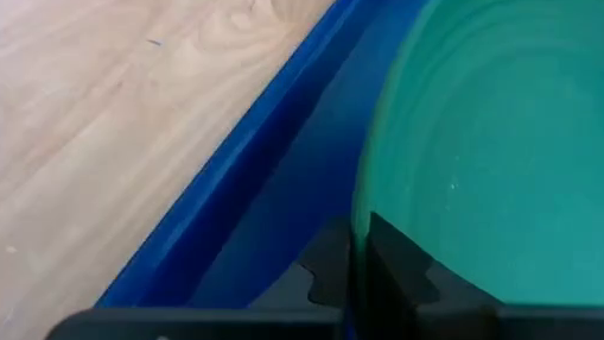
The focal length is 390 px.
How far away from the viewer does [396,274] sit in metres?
0.068

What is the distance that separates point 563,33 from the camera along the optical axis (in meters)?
0.148

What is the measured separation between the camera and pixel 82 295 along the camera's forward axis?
12.1 centimetres

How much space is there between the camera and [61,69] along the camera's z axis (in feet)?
0.459

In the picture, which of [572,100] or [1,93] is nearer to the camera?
[1,93]

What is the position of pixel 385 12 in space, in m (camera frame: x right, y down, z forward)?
(0.045, -0.086, 0.205)

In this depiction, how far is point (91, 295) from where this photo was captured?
0.401 ft

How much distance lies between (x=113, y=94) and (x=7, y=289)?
0.072 meters

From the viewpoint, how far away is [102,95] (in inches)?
5.61

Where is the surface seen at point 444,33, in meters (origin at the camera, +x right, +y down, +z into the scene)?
(0.048, -0.046, 0.127)

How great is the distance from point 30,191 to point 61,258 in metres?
0.024

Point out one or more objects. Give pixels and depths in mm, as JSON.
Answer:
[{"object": "blue tray wall", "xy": [248, 184], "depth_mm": 151}]

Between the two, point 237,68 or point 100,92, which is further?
point 237,68

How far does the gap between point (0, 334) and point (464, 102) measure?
0.164 metres

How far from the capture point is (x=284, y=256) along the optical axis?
0.148 meters

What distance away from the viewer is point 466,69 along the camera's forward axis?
5.37 inches

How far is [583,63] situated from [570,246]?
0.074m

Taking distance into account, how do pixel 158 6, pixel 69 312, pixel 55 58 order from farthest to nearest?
pixel 158 6, pixel 55 58, pixel 69 312
